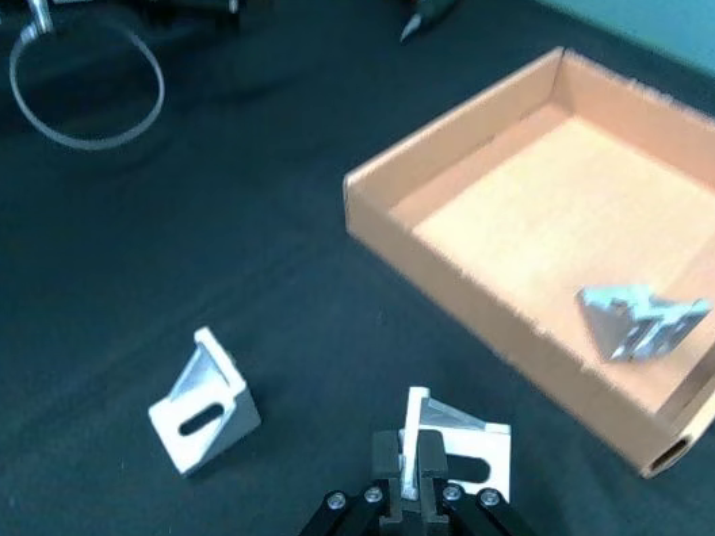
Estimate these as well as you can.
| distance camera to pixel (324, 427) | 24.5 cm |
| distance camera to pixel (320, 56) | 44.0 cm |
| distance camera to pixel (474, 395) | 25.3 cm |
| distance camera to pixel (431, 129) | 31.6 cm |
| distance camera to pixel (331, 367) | 26.3 cm |
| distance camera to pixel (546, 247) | 30.7 cm |
